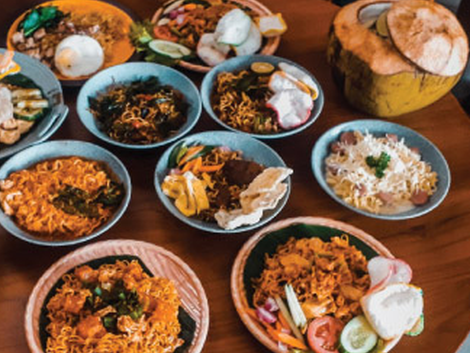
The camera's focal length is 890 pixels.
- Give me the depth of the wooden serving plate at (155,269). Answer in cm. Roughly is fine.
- Around 116 cm.
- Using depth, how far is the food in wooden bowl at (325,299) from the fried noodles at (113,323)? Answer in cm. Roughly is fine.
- Around 27 cm.
